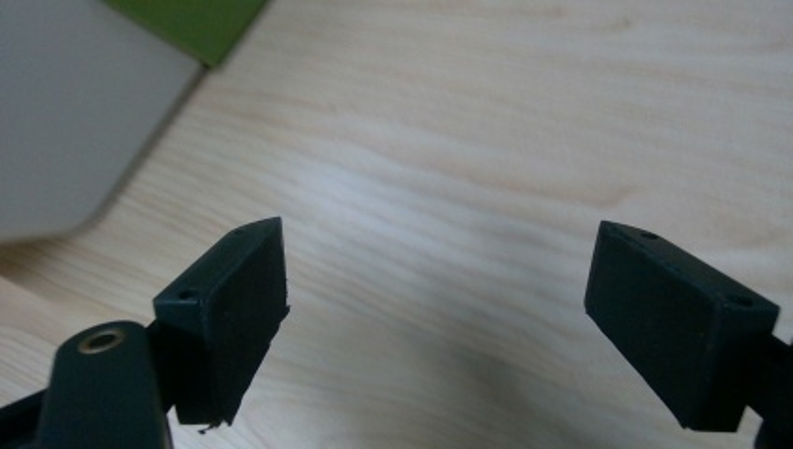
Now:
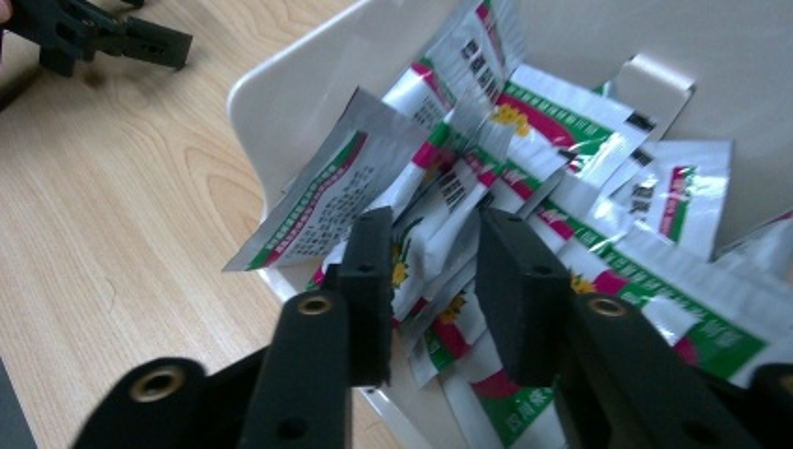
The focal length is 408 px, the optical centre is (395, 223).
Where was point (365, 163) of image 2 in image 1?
out of view
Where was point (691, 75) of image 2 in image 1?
out of view
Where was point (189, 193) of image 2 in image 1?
out of view
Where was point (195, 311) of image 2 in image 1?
out of view
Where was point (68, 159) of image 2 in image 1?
out of view
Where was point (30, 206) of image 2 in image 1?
out of view
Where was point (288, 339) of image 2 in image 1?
on the gripper
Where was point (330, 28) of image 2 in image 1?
out of view
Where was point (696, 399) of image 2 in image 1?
on the gripper
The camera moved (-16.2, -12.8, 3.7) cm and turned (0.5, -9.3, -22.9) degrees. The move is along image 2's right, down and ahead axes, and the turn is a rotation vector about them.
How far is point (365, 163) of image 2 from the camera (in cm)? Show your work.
Same point in image 1: out of view, so can't triangulate
Estimated depth: about 12.8 cm
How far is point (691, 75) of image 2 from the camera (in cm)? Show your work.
Same point in image 1: out of view, so can't triangulate
Estimated depth: about 13.9 cm
